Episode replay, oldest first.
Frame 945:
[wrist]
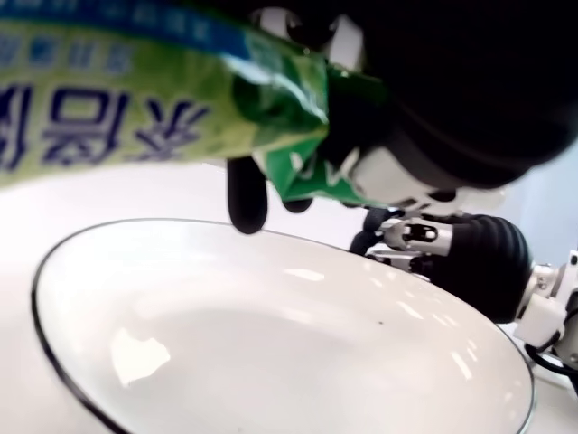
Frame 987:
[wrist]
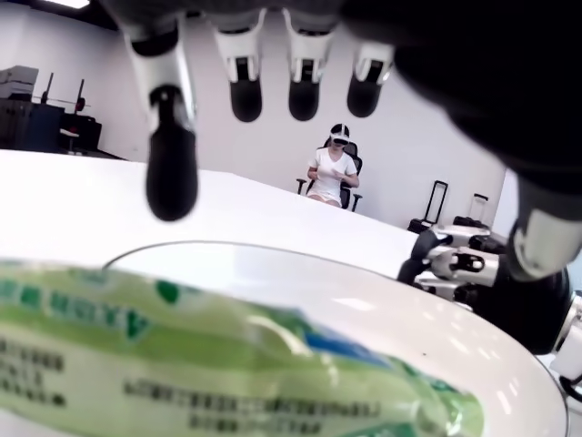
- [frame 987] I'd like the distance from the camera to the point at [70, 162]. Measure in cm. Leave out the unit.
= 55.0
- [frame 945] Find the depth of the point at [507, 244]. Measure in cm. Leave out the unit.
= 18.8
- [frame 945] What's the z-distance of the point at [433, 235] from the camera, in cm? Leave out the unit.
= 20.2
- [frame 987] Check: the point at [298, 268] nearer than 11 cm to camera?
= No.
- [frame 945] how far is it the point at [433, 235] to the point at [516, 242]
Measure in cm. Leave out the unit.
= 5.4
